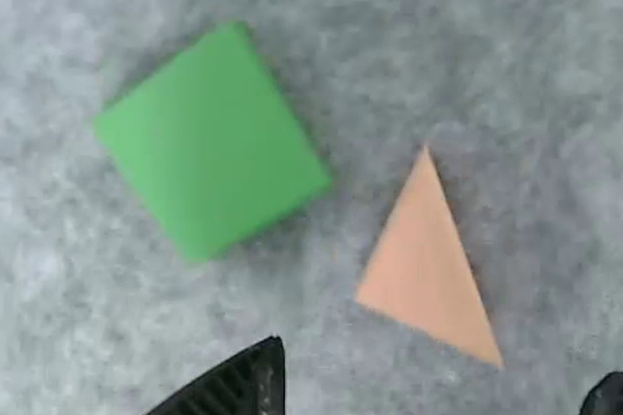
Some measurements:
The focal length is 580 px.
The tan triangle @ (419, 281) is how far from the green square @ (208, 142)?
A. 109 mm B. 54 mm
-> B. 54 mm
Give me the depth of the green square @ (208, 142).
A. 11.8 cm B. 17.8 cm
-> A. 11.8 cm
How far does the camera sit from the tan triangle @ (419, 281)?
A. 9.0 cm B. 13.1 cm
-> B. 13.1 cm
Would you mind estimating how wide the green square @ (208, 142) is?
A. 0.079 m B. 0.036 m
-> B. 0.036 m
